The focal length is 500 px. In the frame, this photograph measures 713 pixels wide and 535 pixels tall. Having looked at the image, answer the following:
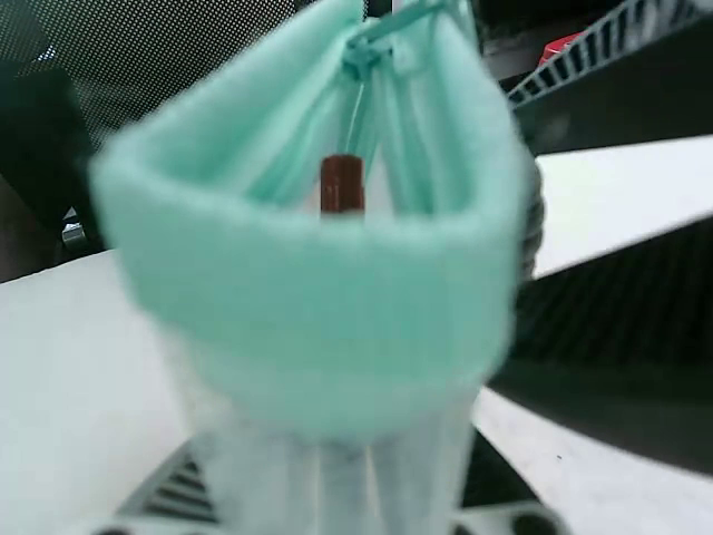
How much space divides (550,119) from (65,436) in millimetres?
306

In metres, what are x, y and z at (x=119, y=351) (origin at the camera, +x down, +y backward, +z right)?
(0.056, -0.339, -0.160)

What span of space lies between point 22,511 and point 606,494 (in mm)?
284

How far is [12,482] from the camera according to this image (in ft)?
0.89

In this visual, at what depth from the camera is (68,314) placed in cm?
37.9

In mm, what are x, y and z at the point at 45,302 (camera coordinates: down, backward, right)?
(26, -394, -244)

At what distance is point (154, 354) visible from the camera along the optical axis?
1.087ft

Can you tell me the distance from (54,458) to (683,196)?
45.5 cm

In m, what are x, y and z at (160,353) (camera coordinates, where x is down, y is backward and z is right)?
(0.056, -0.331, -0.129)

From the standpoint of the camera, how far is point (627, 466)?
228 mm

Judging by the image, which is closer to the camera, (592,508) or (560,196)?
(592,508)

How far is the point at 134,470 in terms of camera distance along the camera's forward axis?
26.5 cm

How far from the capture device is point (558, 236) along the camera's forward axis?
365mm

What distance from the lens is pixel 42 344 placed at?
356mm

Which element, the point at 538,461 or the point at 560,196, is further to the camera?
the point at 560,196

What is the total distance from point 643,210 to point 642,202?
1.0 centimetres

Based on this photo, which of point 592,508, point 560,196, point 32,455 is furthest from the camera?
point 560,196

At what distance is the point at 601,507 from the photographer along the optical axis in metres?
0.22

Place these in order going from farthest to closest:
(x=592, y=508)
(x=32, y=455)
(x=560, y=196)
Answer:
(x=560, y=196) > (x=32, y=455) > (x=592, y=508)

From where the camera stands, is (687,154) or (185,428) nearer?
(185,428)

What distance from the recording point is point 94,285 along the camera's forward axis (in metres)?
0.40

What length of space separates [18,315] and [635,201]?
48.0 cm

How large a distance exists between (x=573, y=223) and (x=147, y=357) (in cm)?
31.4
